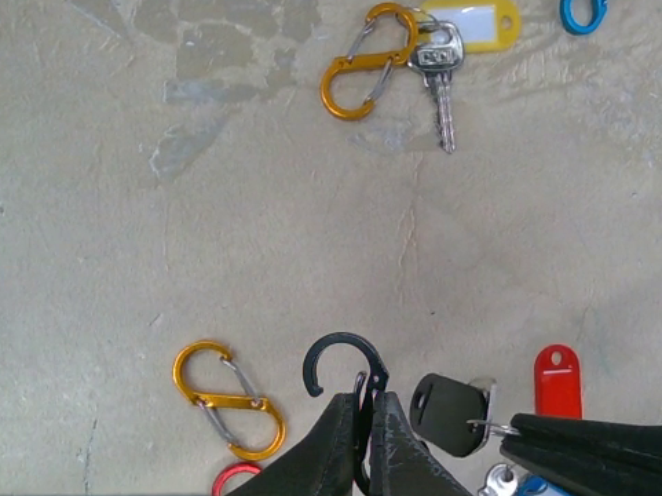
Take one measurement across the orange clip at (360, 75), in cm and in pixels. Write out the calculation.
True size ~ 5.2 cm
Opposite edges: (332, 114), (408, 9)
Size in pixels = sqrt((408 - 332)**2 + (114 - 9)**2) = 130 px
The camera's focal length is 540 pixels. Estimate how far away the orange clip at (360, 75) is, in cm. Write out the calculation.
Depth = focal length * true size / size in pixels = 540 * 5.2 / 130 = 21.6 cm
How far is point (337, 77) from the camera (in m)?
0.212
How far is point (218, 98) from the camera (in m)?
0.200
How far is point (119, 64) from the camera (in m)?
0.191
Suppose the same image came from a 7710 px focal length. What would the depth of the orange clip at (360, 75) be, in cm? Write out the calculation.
Depth = focal length * true size / size in pixels = 7710 * 5.2 / 130 = 308.4 cm
